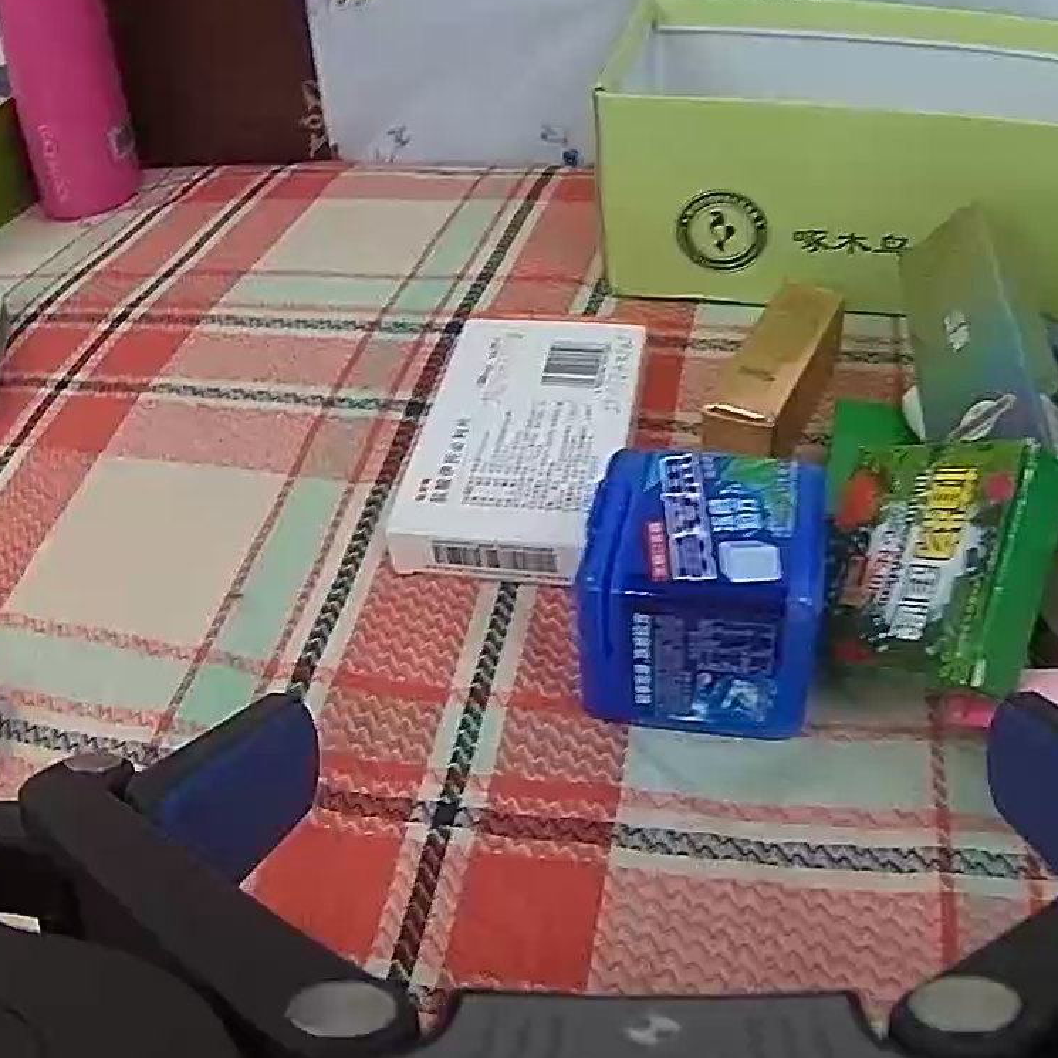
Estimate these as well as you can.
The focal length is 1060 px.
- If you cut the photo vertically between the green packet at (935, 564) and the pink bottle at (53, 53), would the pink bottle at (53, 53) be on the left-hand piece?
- Yes
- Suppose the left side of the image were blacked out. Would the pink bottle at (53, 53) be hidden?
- Yes
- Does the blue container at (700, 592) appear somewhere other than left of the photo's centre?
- Yes
